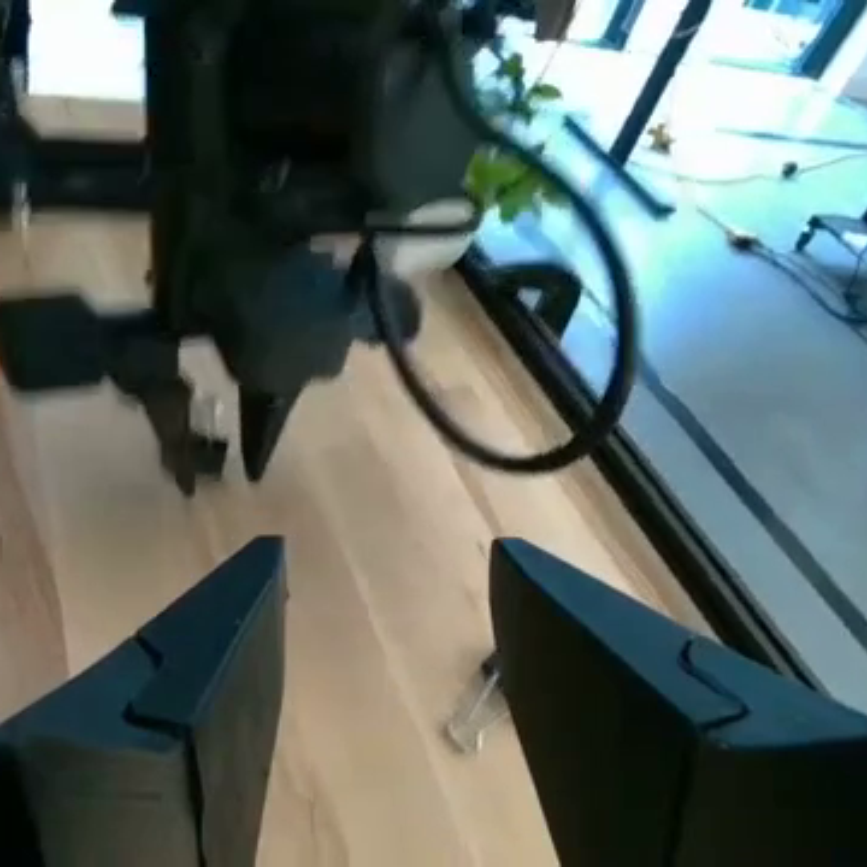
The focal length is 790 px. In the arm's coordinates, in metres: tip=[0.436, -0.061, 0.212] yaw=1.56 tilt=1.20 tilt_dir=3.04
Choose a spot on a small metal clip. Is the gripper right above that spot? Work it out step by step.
Small metal clip: pixel (475, 706)
Spot straight below the gripper: below the picture
Error right in the picture ≈ 0.108 m
Error up in the picture ≈ 0.108 m
Picture right, in the arm's axes = (cos(yaw), sin(yaw)) = (cos(1.56), sin(1.56)) = (0.011, 1.000)
Picture up, in the arm's axes = (-sin(yaw), cos(yaw)) = (-1.000, 0.011)
Move = error right · picture right + error up · picture up = 0.108 · (0.011, 1.000) + 0.108 · (-1.000, 0.011) = (-0.107, 0.109) m
New position = tip + move = (0.436, -0.061) + (-0.107, 0.109) = (0.329, 0.048) m
Distance to move = √((-0.107)² + 0.109²) = 0.153 m
Lined up (within 0.02 m)? 0.153 ≥ 0.02, so no
